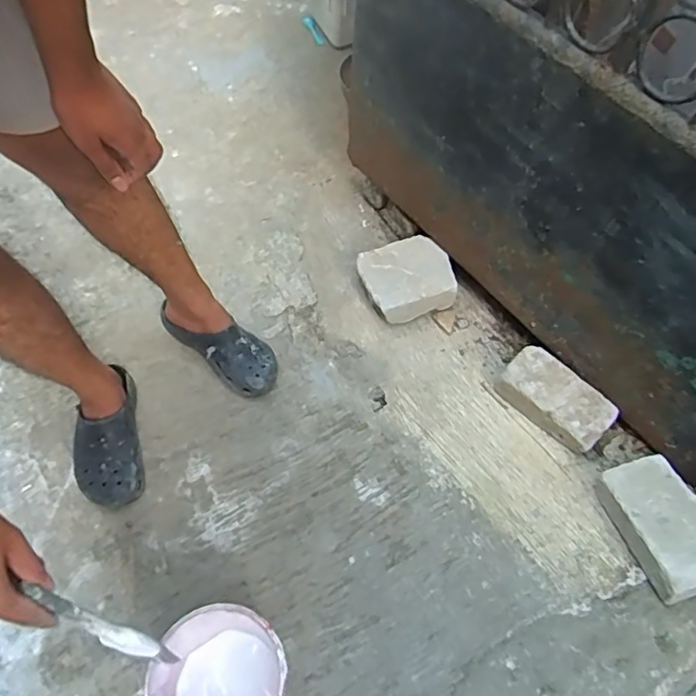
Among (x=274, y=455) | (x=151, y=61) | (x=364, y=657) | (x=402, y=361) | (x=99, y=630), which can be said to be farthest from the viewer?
(x=151, y=61)

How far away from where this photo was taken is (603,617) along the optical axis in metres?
0.884

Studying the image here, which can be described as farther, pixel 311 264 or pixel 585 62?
pixel 311 264

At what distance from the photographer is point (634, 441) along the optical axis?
3.344 ft

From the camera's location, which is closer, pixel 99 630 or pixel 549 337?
pixel 99 630

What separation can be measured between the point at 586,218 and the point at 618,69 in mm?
212

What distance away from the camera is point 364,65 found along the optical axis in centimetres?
101.5

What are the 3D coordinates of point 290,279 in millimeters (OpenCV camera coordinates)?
(-119, -142, 1224)

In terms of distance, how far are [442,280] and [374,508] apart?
1.466ft

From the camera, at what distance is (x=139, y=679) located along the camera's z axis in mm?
832

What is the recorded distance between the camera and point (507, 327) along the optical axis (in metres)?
1.152

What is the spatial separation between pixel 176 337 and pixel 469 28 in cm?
71.7

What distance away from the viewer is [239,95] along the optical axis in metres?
1.473

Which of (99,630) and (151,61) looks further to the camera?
(151,61)

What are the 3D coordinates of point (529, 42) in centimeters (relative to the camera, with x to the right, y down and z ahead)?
(23.4, -39.4, 75.9)

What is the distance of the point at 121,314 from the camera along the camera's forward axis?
3.870 ft

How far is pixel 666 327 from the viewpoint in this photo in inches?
33.32

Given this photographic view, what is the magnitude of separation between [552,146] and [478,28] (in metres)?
0.189

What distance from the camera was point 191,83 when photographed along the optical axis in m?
1.494

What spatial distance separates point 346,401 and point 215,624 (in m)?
0.443

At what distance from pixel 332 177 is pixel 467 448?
70.4 centimetres

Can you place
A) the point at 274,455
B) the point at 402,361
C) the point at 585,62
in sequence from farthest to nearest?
the point at 402,361, the point at 274,455, the point at 585,62

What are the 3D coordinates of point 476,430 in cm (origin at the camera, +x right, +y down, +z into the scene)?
(23.1, 14.8, 106.0)
